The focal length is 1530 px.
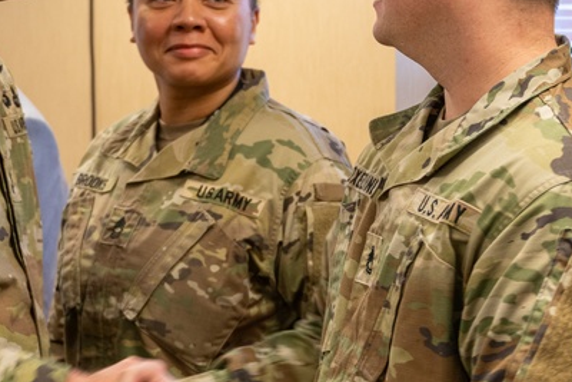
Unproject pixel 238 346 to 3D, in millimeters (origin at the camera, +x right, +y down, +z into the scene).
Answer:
(-77, 250, 2454)

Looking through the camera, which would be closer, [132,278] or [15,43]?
[132,278]

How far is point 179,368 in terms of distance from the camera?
2449 mm

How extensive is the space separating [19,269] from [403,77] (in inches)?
60.0

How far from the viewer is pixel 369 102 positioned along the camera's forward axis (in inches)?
141

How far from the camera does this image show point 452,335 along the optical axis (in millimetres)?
1661

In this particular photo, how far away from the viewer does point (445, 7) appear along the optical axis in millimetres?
1792

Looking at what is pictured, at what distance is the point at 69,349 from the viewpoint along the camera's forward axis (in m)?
2.61

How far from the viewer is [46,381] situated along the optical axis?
1975mm

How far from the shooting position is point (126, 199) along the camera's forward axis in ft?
8.49

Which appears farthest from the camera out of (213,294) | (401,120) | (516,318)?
(213,294)

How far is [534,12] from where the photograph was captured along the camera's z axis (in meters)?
1.80

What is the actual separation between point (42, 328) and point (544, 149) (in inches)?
33.8

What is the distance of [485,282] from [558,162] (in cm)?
15

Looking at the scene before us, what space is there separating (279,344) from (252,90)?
54 centimetres

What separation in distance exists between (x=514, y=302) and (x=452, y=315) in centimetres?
11

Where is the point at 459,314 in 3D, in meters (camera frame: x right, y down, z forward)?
(0.19, 0.13, 1.66)

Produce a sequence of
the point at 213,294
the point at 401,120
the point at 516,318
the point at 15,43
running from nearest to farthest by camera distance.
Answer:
the point at 516,318 → the point at 401,120 → the point at 213,294 → the point at 15,43

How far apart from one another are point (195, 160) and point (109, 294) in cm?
26

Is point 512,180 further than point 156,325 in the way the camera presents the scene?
No

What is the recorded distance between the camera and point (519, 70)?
1.74 meters

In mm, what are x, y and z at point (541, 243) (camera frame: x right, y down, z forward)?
(259, 54, 1569)

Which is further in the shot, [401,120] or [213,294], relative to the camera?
[213,294]
